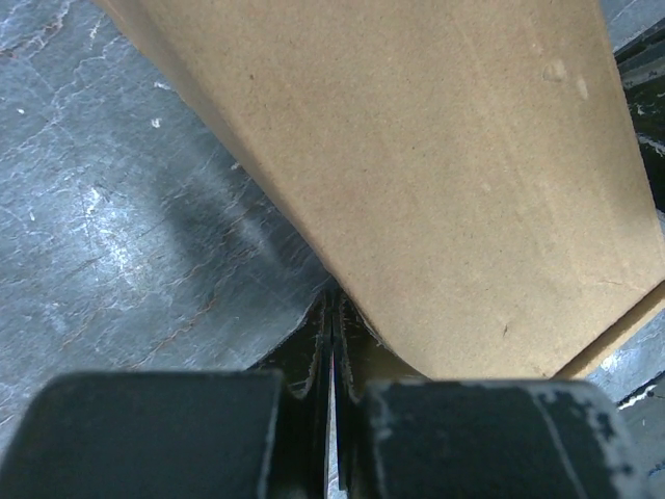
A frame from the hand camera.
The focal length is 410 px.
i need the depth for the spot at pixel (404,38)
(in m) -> ~0.088 m
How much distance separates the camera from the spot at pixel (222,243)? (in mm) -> ~136 mm
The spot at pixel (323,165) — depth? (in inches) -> ~3.6 in
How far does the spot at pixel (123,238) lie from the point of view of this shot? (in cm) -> ~12.6 cm
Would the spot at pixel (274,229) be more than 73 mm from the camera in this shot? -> yes
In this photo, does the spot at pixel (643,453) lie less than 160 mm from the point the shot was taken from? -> no
